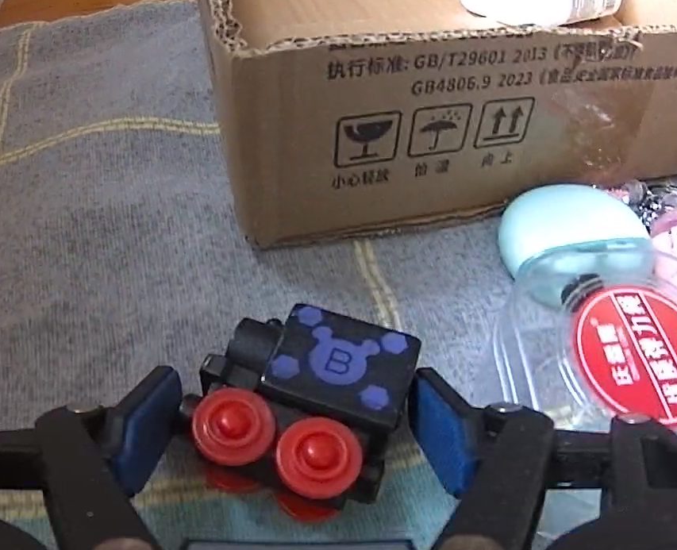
### Need depth of the spot at pixel (x=591, y=10) from the camera.
Approximately 286 mm

### Tell me the distance between the camera and the spot at pixel (x=616, y=393).
Approximately 131 mm

### Need the closer of the spot at pixel (x=602, y=351) and the spot at pixel (x=383, y=145) to the camera.
The spot at pixel (x=602, y=351)

### What is the distance between the camera and the spot at pixel (x=64, y=299)?
Approximately 181 mm

### Judge whether the spot at pixel (x=159, y=158) lies more than 300 mm away from the camera.
No

### What distance separates the spot at pixel (x=590, y=161) from the camera?
Approximately 214 mm

